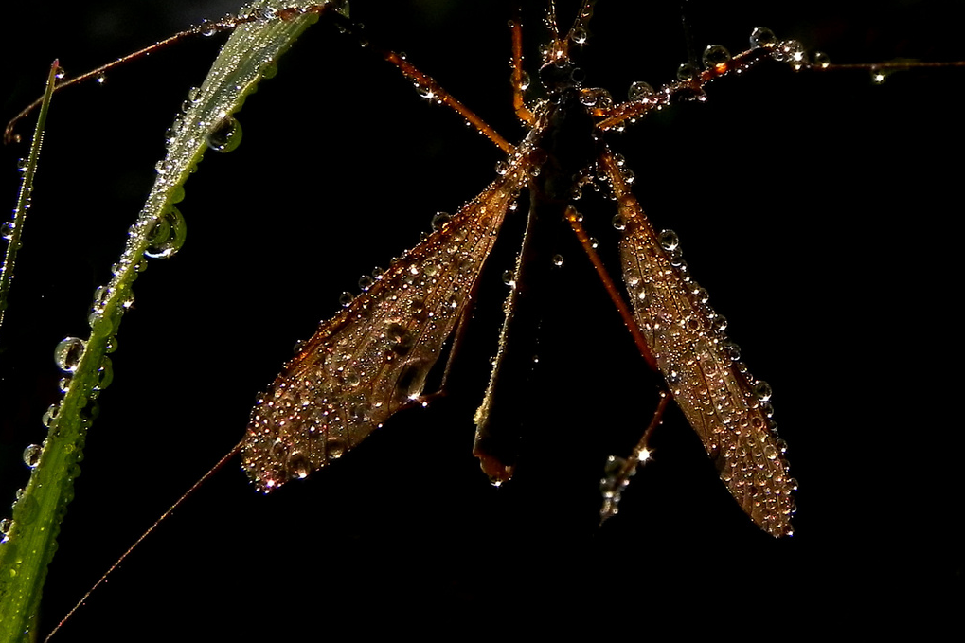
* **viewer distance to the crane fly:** 5.7 centimetres
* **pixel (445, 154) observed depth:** 6.1 centimetres
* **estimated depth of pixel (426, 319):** 5.6 centimetres
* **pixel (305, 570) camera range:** 5.7 centimetres
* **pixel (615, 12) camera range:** 6.4 centimetres
